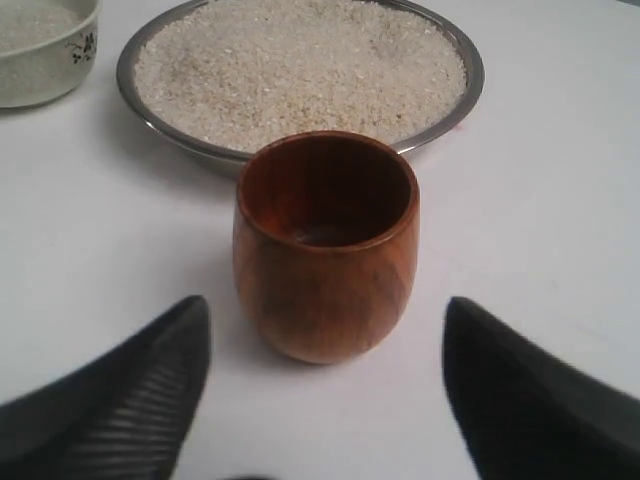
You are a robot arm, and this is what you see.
Measured side to side, is the reddish-brown wooden cup larger than 3 centimeters? Write 1 for yes and 0 for no.

1

How far away from the viewer does the rice located at (243,74) sit? Answer in a sentence.

The estimated depth of the rice located at (243,74) from the camera is 30.2 centimeters.

